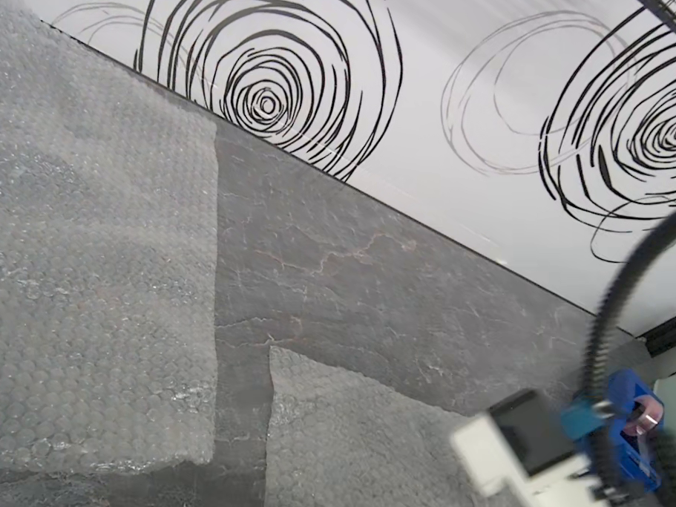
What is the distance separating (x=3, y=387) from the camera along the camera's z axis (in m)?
0.26

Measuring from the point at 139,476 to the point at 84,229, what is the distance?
17.7 cm

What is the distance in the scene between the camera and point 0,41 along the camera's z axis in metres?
0.39

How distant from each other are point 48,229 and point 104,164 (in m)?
0.09

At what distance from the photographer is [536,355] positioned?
65.5 cm

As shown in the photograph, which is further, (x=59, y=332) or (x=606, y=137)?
(x=606, y=137)

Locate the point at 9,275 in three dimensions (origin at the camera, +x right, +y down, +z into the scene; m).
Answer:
(-0.219, 0.013, 0.298)

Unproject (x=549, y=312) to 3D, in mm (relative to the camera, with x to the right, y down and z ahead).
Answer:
(280, 79, 744)

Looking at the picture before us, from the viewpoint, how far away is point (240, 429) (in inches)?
13.68

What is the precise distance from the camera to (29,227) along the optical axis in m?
0.33

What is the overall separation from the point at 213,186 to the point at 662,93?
0.51 m

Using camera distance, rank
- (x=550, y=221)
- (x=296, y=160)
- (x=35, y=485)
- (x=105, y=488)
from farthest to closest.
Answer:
1. (x=550, y=221)
2. (x=296, y=160)
3. (x=105, y=488)
4. (x=35, y=485)

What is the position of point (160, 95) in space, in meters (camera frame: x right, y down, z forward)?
(-0.184, -0.151, 0.499)

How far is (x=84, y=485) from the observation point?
26.3 centimetres

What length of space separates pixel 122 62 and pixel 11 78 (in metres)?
0.18

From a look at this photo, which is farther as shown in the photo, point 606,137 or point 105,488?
point 606,137

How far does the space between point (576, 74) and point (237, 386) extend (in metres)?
0.50

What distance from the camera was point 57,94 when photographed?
0.41 meters

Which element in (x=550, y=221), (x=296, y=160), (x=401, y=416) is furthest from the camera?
(x=550, y=221)

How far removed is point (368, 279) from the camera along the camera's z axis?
1.775ft

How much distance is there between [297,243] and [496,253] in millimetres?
388

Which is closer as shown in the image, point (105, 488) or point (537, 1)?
point (105, 488)

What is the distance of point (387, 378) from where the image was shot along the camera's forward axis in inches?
18.66
